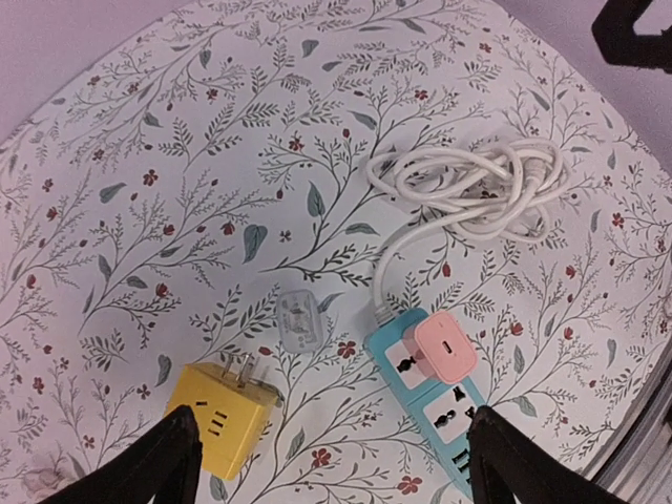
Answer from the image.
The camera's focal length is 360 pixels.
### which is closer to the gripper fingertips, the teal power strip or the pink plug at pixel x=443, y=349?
the pink plug

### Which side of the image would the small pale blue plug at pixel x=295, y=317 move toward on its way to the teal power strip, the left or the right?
right

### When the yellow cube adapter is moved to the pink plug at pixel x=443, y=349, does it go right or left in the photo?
right

